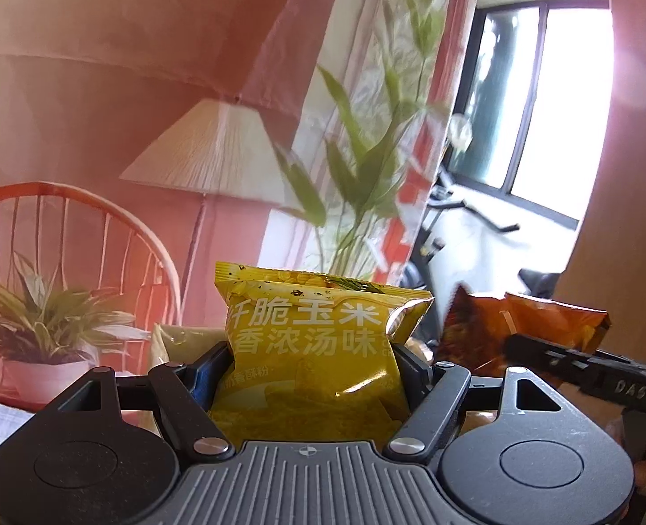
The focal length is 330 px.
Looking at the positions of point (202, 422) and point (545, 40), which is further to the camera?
point (545, 40)

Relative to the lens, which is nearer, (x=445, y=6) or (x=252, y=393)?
(x=252, y=393)

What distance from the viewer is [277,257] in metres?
0.504

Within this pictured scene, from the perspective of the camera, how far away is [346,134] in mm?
488

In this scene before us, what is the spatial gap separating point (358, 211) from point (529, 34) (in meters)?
1.776

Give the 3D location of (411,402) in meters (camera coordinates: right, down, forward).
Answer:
(0.031, 0.049, 0.106)

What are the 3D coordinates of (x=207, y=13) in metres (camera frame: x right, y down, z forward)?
(-0.131, -0.294, 0.291)

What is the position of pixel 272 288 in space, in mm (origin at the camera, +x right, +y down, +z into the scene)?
(-21, 11, 133)

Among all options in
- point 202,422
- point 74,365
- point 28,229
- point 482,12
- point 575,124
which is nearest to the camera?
point 202,422

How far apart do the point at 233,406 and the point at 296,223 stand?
0.409 metres

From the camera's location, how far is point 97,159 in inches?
11.37

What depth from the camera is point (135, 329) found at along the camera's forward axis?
15.52 inches

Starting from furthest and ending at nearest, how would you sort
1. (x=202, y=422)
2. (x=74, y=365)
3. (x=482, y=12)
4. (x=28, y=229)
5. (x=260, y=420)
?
(x=482, y=12), (x=74, y=365), (x=28, y=229), (x=260, y=420), (x=202, y=422)

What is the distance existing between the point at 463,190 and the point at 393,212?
1109mm

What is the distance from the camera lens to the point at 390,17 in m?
0.442

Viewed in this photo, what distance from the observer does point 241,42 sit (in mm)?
333

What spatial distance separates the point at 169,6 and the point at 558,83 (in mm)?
1674

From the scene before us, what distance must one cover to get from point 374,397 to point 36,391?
48.3 centimetres

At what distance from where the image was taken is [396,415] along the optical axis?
10.6cm

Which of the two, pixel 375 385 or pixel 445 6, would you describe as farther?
pixel 445 6

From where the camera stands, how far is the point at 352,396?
107 mm

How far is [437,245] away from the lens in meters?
1.314

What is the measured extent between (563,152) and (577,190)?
0.665ft
